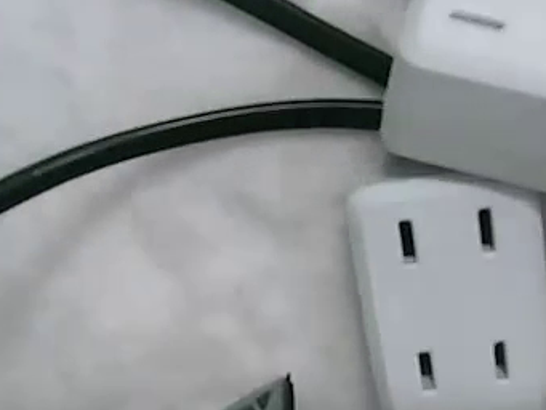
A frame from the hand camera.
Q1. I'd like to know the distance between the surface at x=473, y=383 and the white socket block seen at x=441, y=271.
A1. 2.0 centimeters.

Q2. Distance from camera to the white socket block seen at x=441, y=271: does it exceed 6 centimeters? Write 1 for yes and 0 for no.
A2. 1

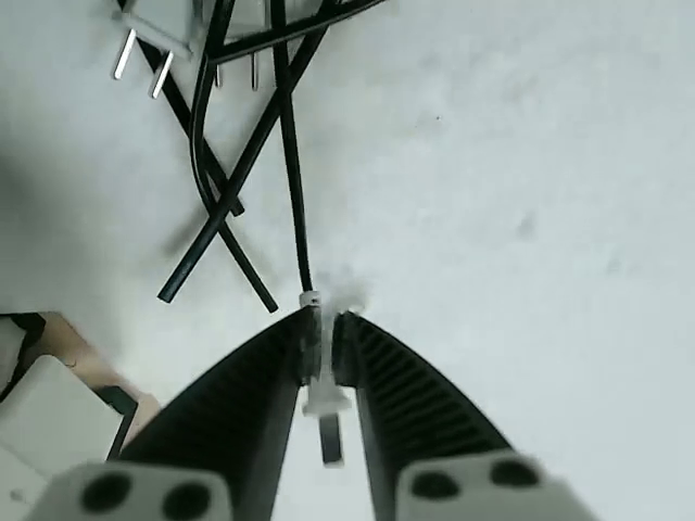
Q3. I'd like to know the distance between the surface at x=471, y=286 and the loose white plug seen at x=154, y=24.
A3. 15.7 centimeters.

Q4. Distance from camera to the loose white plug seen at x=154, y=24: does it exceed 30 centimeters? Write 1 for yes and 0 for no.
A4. 0

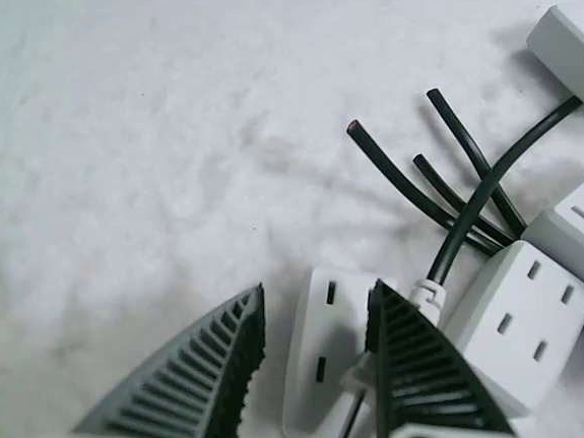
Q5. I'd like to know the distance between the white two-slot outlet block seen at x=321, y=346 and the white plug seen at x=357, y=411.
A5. 1.9 centimeters.

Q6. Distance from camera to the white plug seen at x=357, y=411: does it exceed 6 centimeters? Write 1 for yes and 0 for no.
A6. 1

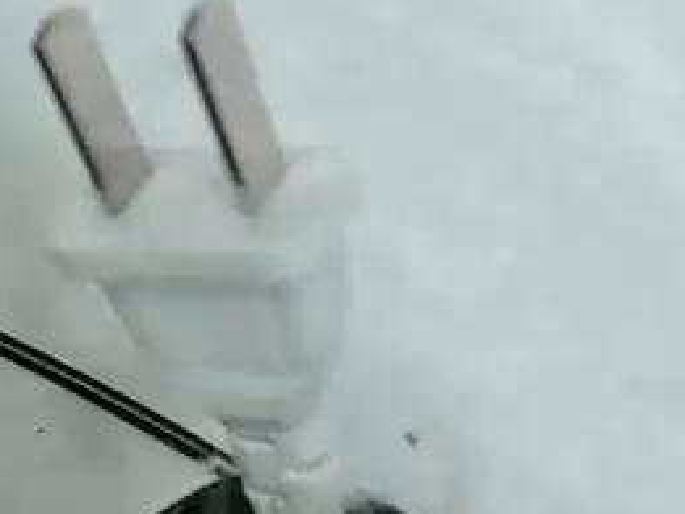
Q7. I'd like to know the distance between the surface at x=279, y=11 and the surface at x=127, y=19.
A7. 2.1 centimeters.

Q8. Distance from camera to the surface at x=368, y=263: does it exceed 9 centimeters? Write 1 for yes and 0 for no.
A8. 1

